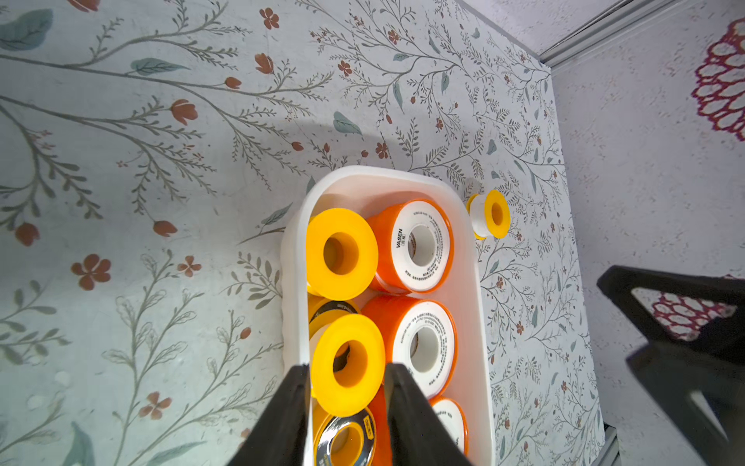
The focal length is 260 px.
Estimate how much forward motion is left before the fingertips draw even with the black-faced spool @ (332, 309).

8.0 centimeters

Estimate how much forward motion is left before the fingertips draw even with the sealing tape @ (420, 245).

13.3 centimeters

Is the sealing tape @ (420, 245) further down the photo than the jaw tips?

no

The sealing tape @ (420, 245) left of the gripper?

no

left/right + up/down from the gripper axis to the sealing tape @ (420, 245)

right: 5.6 centimeters, down: 2.4 centimeters

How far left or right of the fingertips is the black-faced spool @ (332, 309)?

left: 1.6 centimeters

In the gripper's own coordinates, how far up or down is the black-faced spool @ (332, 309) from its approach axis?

down: 4.3 centimeters

